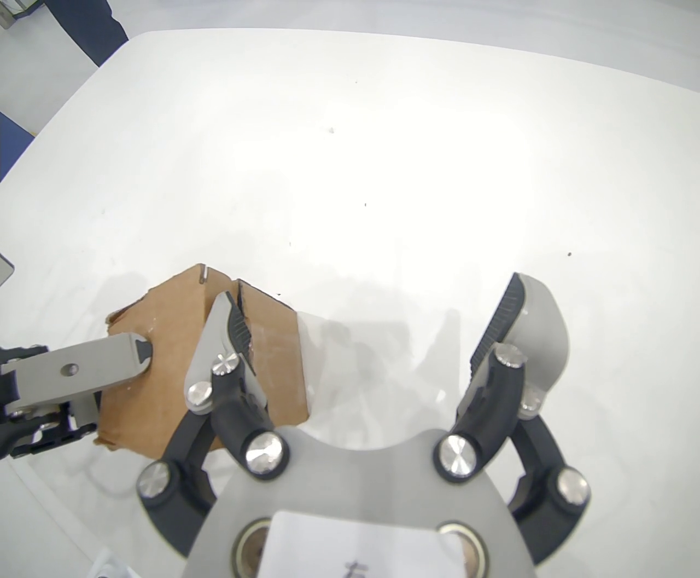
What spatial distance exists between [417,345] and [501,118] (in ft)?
0.78

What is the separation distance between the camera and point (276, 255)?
0.23 metres

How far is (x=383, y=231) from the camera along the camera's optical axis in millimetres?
229

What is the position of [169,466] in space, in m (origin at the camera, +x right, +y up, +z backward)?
(-0.048, -0.049, -0.064)

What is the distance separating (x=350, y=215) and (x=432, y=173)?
86 mm

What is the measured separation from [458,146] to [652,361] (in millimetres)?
225

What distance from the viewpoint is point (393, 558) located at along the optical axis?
4.3 cm

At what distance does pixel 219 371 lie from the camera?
0.08 m

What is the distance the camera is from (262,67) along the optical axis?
0.34 m

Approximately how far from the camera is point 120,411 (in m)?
0.12

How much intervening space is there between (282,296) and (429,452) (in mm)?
180

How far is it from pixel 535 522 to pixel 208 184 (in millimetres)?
339

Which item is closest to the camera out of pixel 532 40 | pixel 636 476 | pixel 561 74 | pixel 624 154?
pixel 636 476

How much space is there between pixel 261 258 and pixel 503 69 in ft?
1.08

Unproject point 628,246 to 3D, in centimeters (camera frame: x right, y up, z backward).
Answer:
(20.9, 2.3, -19.7)

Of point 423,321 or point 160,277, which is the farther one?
point 160,277

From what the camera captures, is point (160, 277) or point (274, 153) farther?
point (274, 153)

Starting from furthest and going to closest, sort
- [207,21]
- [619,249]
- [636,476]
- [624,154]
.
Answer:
[207,21], [624,154], [619,249], [636,476]

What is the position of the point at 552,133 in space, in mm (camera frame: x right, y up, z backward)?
(185, 136, -244)

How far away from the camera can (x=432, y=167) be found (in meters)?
0.25

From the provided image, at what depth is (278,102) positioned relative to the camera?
12.30 inches

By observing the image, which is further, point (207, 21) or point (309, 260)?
point (207, 21)

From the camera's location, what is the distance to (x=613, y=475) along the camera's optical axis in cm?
14.9
